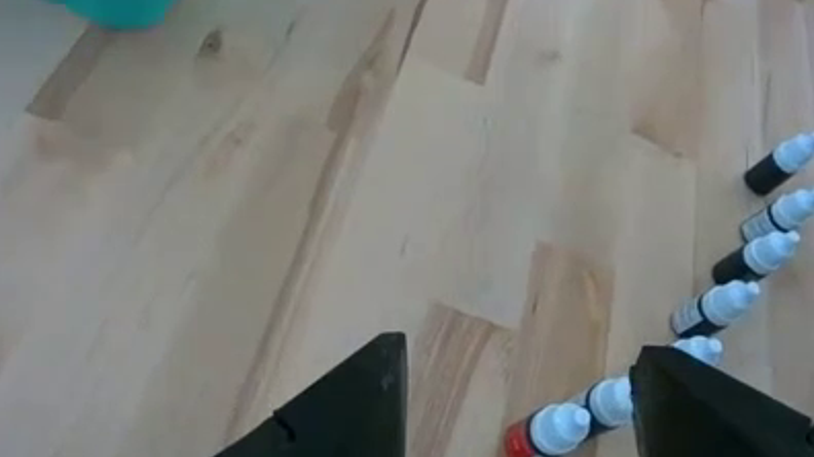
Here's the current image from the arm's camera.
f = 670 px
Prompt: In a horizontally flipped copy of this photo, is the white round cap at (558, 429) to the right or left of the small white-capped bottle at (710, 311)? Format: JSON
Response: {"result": "right"}

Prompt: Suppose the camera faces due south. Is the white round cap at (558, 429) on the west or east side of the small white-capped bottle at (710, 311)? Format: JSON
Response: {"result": "east"}

